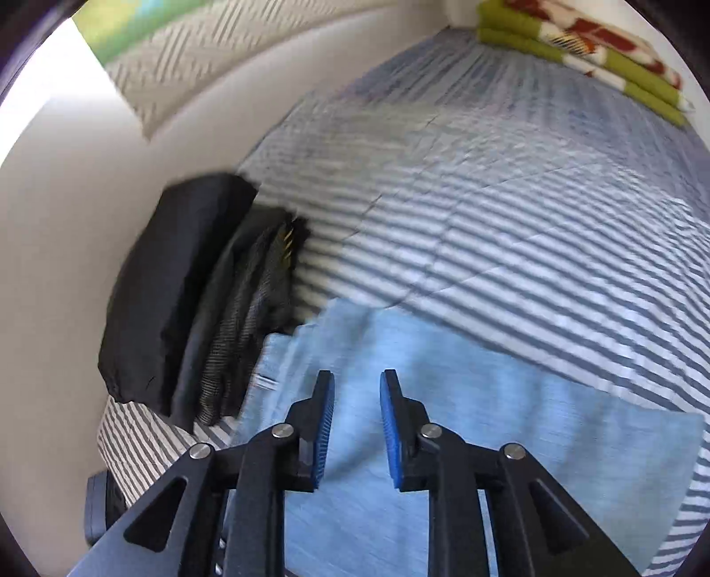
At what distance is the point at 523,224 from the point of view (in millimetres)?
247

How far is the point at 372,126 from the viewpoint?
38.7 cm

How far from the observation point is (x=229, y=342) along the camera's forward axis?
218 mm

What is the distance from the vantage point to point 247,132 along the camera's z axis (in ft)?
1.29

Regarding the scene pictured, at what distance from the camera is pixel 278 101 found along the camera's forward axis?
1.321 feet

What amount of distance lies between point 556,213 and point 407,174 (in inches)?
7.56

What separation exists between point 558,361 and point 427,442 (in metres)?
0.20

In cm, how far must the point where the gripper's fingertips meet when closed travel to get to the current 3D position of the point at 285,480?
7.4

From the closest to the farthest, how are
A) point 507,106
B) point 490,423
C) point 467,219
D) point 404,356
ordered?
point 490,423, point 404,356, point 467,219, point 507,106

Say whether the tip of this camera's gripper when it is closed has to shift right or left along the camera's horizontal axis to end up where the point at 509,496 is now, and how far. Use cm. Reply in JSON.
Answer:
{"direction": "right", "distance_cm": 3.5}

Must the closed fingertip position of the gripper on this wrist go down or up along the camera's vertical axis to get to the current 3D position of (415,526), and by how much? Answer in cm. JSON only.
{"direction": "down", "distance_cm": 12.9}

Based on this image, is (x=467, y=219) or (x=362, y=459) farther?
(x=467, y=219)

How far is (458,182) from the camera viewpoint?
0.29 m

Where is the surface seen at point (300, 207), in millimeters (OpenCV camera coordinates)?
(-71, -128, 343)

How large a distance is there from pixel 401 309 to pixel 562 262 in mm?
179

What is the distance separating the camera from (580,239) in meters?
0.22

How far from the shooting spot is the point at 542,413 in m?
0.15

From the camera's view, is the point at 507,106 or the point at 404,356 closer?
the point at 404,356

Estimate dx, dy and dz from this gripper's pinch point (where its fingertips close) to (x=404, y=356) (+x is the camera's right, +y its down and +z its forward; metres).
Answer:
(0.039, 0.005, 0.081)

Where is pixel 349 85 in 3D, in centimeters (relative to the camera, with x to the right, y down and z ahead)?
(-1.2, -52.6, 50.7)

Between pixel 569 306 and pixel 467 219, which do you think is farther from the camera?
pixel 467 219

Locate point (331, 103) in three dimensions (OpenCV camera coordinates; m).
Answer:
(-0.048, -0.425, 0.465)

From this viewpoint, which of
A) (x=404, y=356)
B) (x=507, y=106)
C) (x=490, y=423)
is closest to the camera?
(x=490, y=423)

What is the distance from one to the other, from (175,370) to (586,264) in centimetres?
41.2

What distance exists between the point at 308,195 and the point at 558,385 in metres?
0.36

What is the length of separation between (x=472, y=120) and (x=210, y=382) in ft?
1.66

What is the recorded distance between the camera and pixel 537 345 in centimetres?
19.7
